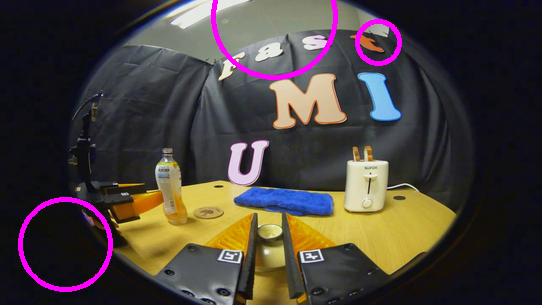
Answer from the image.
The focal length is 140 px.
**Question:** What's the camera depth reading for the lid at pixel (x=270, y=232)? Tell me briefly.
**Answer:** Maybe 4.4 inches.

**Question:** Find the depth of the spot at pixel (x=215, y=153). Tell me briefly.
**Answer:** 39.2 inches or so.

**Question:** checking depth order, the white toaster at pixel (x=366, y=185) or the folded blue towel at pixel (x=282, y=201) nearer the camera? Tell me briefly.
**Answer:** The white toaster, by the look of it.

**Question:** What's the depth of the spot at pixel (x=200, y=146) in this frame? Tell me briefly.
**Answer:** The camera is 42.8 inches from the spot at pixel (x=200, y=146).

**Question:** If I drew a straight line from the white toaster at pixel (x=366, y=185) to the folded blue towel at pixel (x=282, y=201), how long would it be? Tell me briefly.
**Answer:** Around 10.3 inches, point to point.

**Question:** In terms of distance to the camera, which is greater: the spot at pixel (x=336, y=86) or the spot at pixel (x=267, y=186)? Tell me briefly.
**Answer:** the spot at pixel (x=267, y=186)

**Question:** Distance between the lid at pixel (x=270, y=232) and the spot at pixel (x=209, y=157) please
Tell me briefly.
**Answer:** ~41.4 inches

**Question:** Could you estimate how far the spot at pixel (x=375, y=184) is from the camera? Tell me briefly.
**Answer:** Maybe 11.0 inches.

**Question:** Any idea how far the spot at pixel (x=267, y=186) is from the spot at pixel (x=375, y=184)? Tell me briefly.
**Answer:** I'd say 24.8 inches.

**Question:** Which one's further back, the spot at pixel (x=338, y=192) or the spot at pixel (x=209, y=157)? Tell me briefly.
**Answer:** The spot at pixel (x=209, y=157) is the more distant one.

